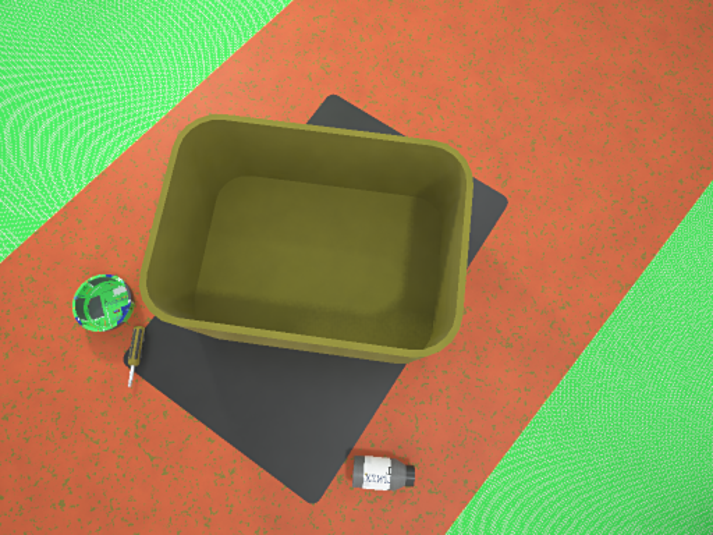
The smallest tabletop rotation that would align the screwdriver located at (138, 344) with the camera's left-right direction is 87 deg.
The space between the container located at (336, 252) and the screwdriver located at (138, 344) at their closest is 74 mm.
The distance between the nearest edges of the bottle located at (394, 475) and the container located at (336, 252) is 139 mm.
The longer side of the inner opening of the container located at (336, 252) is 393 mm.
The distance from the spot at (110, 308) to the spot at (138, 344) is 83 mm.
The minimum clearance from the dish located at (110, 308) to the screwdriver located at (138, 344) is 16 mm.
